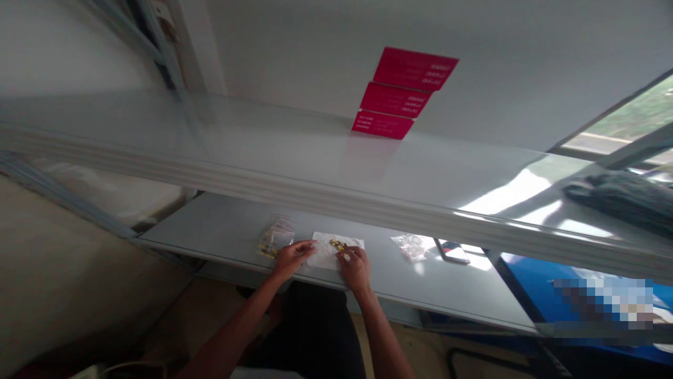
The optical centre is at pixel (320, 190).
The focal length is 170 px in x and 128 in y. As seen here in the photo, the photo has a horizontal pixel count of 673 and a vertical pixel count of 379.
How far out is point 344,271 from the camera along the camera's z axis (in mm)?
448

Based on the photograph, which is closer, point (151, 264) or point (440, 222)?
point (440, 222)

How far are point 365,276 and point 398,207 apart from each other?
1.235ft

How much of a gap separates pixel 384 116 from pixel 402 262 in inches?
21.72

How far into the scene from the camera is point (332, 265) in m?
0.484

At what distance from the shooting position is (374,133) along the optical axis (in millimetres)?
331

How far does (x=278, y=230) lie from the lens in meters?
0.549

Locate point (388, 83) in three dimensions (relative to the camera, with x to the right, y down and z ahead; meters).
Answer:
(0.105, -0.221, 0.261)

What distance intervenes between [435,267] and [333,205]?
0.588 metres

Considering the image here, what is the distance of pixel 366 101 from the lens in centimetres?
29.4

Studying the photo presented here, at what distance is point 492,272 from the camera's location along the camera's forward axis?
1.796 feet

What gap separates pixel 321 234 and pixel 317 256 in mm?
95

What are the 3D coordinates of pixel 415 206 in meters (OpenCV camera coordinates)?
(0.089, 0.020, 0.157)

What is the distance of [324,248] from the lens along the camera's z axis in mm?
523

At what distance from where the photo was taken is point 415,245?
57.7cm

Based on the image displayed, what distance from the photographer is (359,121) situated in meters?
0.322

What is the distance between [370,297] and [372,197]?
405 mm

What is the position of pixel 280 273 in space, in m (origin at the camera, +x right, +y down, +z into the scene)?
(-0.096, 0.257, 0.392)

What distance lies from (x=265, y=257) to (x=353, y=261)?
0.246 metres
